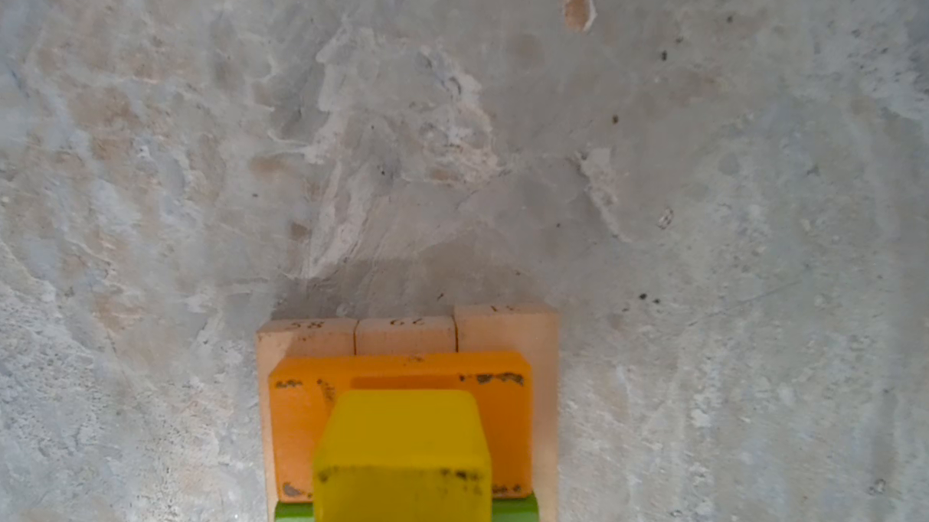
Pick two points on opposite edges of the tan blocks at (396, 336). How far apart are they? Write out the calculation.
Real size ≈ 2.5 cm
Opposite edges: (355, 338), (456, 335)
Apparent size = √((456 − 355)² + (338 − 335)²) = 101 px
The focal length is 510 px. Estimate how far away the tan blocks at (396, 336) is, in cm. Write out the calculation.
Depth = focal length × real size / apparent size = 510 × 2.5 / 101 = 12.6 cm
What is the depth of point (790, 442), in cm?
14.4
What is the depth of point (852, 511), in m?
0.147
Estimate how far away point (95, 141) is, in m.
0.133
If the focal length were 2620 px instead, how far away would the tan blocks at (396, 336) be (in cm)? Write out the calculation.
Depth = focal length × real size / apparent size = 2620 × 2.5 / 101 = 64.9 cm
